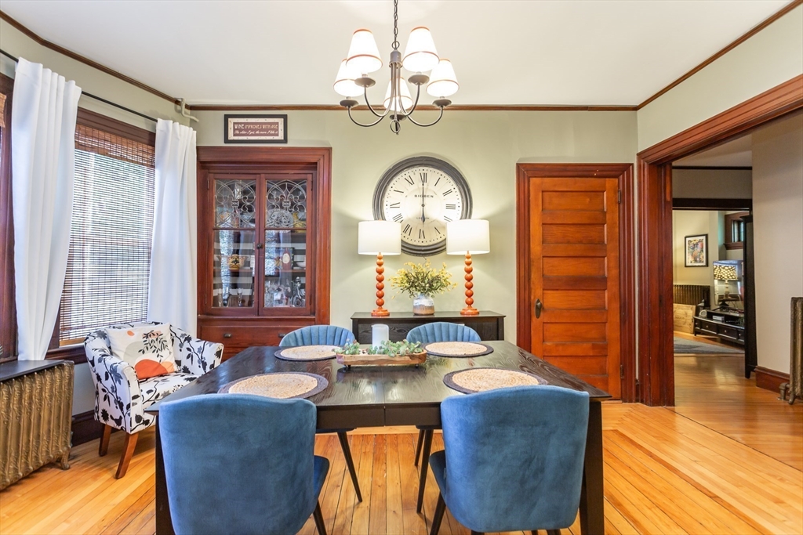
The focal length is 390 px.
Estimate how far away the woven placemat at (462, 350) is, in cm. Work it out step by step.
Endpoints: (424, 349), (493, 349)
Physical size ≈ 36.5 cm
Size in pixels = 493 − 424 = 69 px
Depth = focal length × physical size / size in pixels = 390 × 36.5 / 69 = 206.3 cm
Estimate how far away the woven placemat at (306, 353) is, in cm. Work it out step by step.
Endpoints: (274, 355), (335, 351)
Physical size ≈ 31.3 cm
Size in pixels = √((335 − 274)² + (355 − 351)²) = 61 px
Depth = focal length × physical size / size in pixels = 390 × 31.3 / 61 = 200.1 cm
